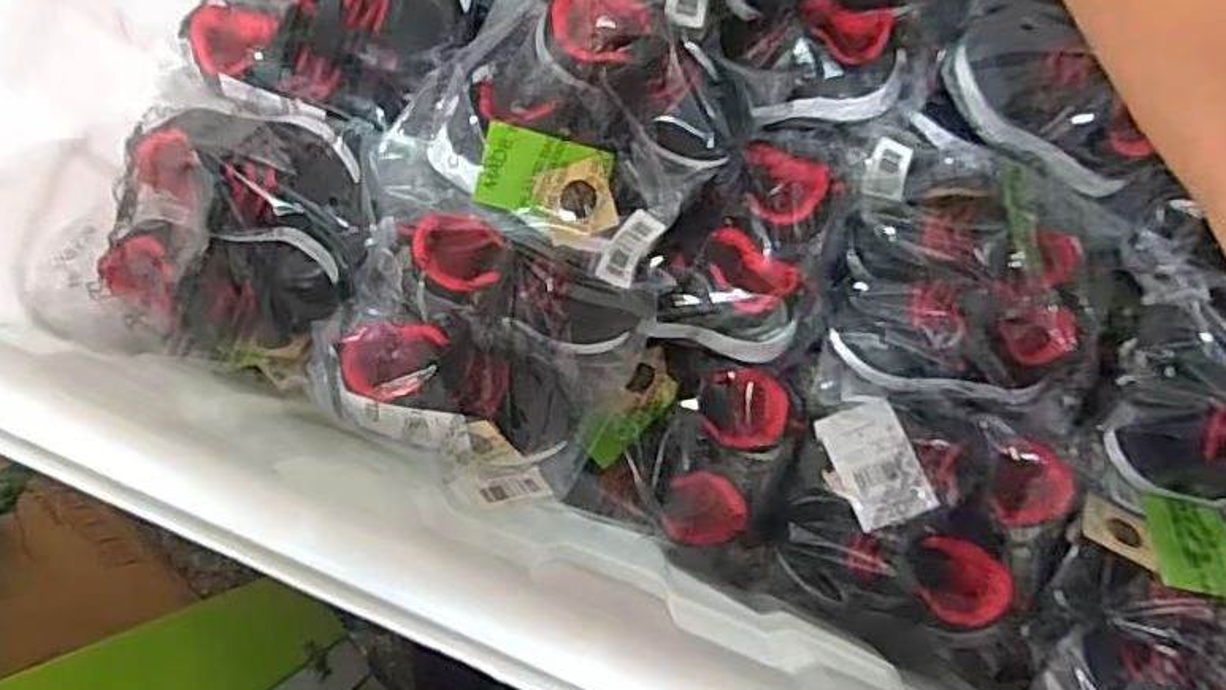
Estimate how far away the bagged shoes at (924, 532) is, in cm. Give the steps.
Endpoints: (774, 533), (1067, 532)
Real span ~ 19.4 cm
Span in the image = sqrt((1067 - 774)**2 + (533 - 532)**2) = 293 px
Focal length ~ 900 px
Distance = focal length * real span / span in the image = 900 * 19.4 / 293 = 59.6 cm
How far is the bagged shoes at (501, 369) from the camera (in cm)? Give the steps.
Endpoints: (357, 280), (617, 420)
Real span ~ 18.5 cm
Span in the image = sqrt((617 - 357)**2 + (420 - 280)**2) = 295 px
Distance = focal length * real span / span in the image = 900 * 18.5 / 295 = 56.4 cm
